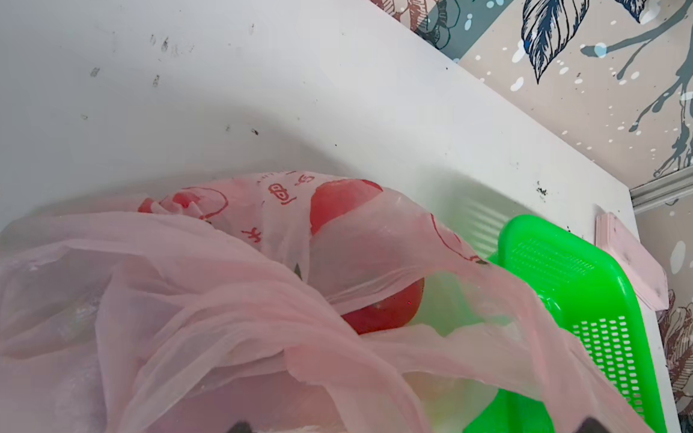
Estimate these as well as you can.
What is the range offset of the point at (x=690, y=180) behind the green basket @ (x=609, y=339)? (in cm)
26.0

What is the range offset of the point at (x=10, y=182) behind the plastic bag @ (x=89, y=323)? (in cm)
4.1

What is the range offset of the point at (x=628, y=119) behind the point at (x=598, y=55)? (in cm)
9.5

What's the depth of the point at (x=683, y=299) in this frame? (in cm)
71.2

